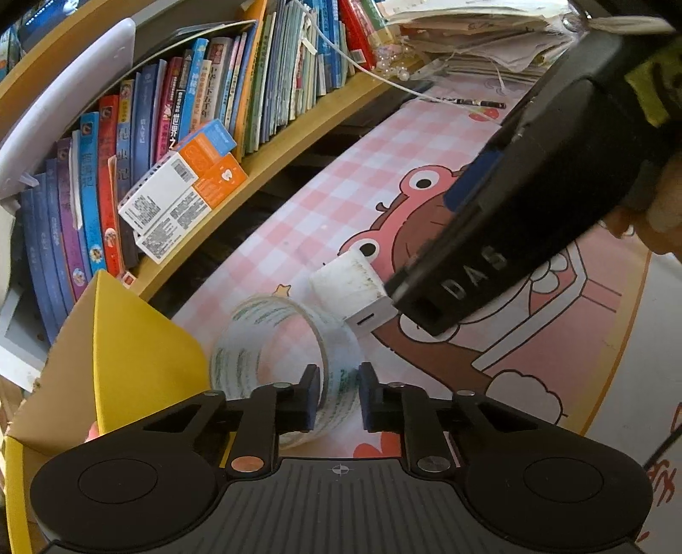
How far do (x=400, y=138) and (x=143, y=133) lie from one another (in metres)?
0.303

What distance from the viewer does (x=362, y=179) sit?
0.314 metres

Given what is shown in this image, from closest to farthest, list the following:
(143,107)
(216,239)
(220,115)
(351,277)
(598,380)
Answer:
(598,380)
(351,277)
(143,107)
(220,115)
(216,239)

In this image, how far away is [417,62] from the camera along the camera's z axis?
1.242 ft

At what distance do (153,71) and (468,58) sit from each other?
1.352 feet

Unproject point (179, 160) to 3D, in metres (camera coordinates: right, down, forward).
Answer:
(-0.169, -0.140, 0.279)

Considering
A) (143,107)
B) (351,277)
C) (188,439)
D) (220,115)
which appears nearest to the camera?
(188,439)

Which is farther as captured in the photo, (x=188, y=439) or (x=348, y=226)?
(x=348, y=226)

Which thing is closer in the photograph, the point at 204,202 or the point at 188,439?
the point at 188,439

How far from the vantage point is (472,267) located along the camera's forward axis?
0.238ft

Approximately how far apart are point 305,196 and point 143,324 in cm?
21.7

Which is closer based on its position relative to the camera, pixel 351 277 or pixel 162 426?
pixel 162 426

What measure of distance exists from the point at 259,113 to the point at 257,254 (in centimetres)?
20.1

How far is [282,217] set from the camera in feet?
1.087

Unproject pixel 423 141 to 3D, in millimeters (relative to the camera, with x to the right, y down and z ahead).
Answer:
(89, -169, 313)

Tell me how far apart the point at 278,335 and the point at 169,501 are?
0.647 feet

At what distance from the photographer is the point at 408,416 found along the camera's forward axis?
0.082 meters

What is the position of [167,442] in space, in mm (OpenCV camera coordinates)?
(-42, 36, 62)

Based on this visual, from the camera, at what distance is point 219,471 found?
5.8 cm

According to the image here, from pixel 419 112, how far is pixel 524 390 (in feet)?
1.168

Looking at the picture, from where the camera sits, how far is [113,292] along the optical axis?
0.183 m

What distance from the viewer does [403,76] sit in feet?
1.165

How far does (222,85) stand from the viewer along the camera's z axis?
0.312m
